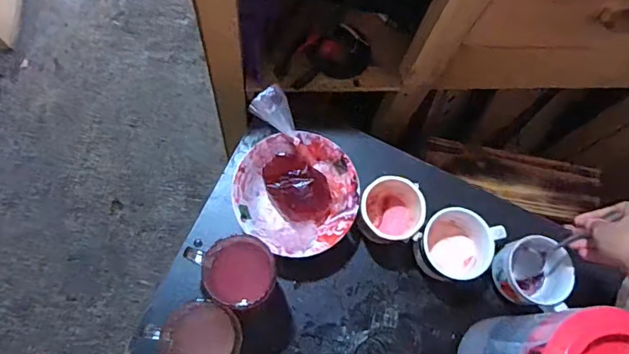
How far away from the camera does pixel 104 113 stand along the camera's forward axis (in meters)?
1.471

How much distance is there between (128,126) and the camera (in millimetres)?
1466

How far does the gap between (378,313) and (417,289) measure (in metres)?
0.060

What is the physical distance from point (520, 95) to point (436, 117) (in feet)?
0.519

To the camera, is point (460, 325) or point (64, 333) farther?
point (64, 333)

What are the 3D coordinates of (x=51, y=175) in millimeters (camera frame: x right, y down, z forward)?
(-775, -5, 1421)

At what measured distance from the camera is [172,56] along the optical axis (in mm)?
1538

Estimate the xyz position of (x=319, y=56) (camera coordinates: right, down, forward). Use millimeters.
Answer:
(7, -184, 738)

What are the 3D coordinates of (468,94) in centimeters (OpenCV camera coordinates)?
(29.3, -15.6, 91.6)

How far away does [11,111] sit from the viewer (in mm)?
1459

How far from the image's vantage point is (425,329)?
24.66 inches

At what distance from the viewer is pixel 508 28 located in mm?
651

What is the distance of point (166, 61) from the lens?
1535 millimetres

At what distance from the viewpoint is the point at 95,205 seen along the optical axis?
4.591ft

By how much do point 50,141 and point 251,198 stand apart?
3.613 feet

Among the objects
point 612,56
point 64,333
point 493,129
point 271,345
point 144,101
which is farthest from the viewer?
point 144,101

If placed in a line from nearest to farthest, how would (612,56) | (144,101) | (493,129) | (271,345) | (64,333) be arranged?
(271,345) → (612,56) → (493,129) → (64,333) → (144,101)

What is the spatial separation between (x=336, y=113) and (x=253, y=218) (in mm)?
387

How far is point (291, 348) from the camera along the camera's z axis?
23.40 inches

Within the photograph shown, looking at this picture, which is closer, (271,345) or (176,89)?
(271,345)

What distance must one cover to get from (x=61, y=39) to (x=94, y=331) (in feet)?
3.026

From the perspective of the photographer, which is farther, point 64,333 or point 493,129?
point 64,333

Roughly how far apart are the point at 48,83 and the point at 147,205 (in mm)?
520
